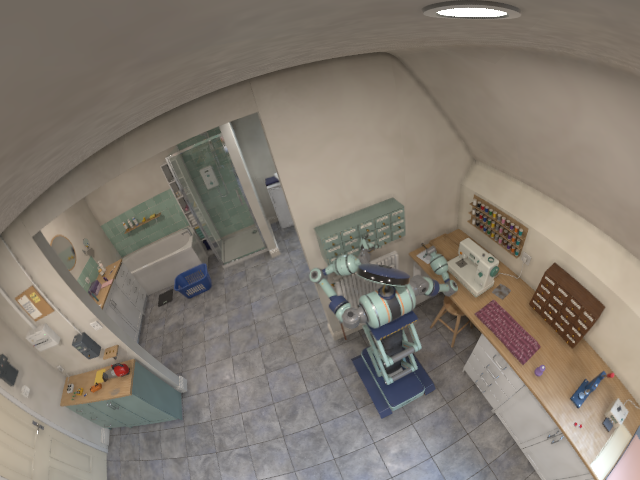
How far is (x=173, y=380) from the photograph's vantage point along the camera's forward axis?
7.142ft

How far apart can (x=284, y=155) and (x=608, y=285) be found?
2124 mm

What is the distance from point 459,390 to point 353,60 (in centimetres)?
260.7

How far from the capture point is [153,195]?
11.926 feet

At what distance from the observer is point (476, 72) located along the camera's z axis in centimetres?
89.2

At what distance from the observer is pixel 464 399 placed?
169.9 centimetres

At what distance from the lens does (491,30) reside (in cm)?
25.6

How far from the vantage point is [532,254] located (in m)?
1.439

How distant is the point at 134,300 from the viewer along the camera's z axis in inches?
127.22

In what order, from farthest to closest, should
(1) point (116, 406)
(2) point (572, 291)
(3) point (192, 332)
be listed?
(3) point (192, 332) > (1) point (116, 406) > (2) point (572, 291)

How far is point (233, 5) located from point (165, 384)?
118.74 inches

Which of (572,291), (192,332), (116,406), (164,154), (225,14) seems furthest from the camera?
(164,154)

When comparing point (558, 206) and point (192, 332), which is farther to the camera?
point (192, 332)

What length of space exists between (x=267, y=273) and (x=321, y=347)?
146.3 cm

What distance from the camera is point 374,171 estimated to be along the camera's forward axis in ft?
5.456

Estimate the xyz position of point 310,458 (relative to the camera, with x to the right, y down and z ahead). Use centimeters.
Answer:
(-7.9, 180.6, 161.8)

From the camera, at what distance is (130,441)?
68.93 inches

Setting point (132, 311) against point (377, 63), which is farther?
point (132, 311)

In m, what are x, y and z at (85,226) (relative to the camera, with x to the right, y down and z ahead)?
(-3.831, -0.221, 3.028)

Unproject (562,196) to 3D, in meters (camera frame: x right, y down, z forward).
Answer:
(1.541, -0.276, 1.127)

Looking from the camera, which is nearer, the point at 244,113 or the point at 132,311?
the point at 244,113

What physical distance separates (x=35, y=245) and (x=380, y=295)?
234.6 cm

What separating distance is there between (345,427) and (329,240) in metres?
1.597
